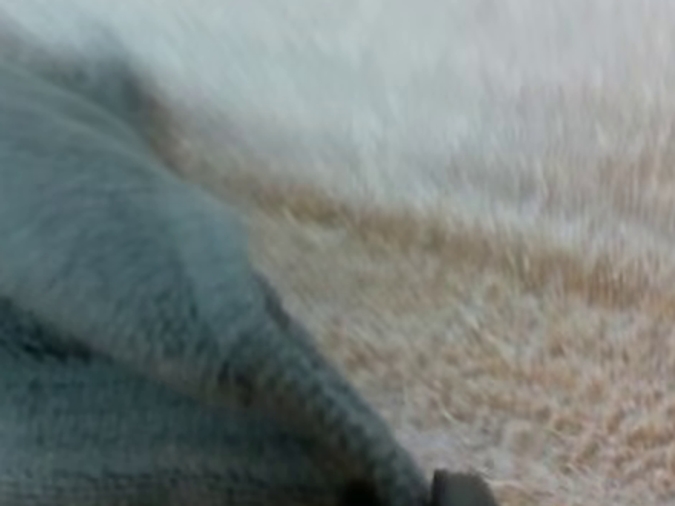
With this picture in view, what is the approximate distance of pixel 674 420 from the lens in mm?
250

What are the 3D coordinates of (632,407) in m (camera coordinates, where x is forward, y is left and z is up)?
(0.252, -0.080, -0.042)

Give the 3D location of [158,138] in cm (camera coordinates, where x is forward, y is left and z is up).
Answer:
(27.4, 5.2, 3.3)

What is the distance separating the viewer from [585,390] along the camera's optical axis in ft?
0.832

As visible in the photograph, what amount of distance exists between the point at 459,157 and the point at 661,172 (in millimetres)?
55

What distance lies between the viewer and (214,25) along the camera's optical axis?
273 mm

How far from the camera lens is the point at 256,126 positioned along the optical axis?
0.271 meters

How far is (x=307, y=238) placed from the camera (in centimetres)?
26.8

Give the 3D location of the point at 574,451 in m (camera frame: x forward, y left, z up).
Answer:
(0.253, -0.065, -0.054)

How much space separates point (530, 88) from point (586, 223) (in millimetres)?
41

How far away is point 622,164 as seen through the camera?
257 mm

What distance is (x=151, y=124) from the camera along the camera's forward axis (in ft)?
0.894

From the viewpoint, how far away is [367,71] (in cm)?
26.7

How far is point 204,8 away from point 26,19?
0.054 m

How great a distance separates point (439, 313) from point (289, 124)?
0.069m

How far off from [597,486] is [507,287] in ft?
0.194

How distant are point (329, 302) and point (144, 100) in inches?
3.13

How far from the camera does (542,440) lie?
0.255 metres
